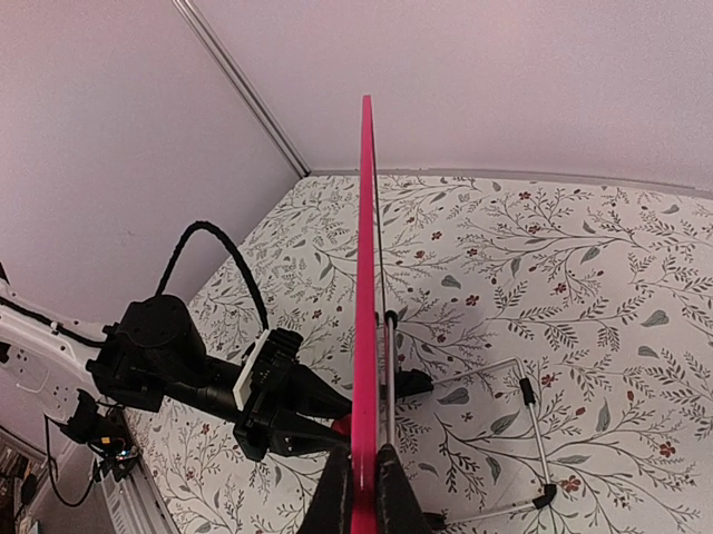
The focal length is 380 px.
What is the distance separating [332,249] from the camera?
0.660m

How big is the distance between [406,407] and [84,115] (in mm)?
821

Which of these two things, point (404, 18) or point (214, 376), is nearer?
point (214, 376)

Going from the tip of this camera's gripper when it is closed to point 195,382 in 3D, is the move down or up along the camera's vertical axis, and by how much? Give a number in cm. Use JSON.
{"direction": "down", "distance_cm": 5.0}

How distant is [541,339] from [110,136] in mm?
867

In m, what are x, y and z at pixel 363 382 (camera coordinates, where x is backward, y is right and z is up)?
(-0.100, 0.001, -0.032)

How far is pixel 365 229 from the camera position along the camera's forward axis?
15.3cm

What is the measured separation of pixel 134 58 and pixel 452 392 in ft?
2.919

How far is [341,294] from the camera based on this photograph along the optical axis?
567 millimetres

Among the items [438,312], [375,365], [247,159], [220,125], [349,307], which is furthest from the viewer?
[247,159]

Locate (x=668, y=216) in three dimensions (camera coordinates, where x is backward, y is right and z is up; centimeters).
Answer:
(-35.6, 38.1, 6.1)

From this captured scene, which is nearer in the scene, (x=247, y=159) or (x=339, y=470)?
(x=339, y=470)

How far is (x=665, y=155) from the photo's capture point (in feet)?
1.205

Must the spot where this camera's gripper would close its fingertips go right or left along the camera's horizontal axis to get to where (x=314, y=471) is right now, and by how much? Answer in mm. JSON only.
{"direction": "left", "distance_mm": 50}

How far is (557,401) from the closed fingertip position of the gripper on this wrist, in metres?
0.290

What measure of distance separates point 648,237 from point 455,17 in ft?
1.230

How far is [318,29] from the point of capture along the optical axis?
0.580 meters

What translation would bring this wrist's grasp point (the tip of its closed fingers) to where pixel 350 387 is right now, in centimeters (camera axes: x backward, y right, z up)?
(-34.6, -1.1, -9.4)

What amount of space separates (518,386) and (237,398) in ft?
0.855

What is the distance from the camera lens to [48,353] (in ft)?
1.006

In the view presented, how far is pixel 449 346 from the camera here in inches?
16.21

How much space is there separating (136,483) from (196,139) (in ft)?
2.415

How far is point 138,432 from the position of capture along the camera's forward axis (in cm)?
57.4

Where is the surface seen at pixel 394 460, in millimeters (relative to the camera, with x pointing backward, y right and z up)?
(-81, 9, -46)

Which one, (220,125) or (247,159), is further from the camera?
(247,159)

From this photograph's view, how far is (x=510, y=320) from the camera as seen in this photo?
39.2 cm

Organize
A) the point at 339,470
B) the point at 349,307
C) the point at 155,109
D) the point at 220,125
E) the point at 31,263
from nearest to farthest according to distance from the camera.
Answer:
the point at 339,470, the point at 349,307, the point at 31,263, the point at 155,109, the point at 220,125
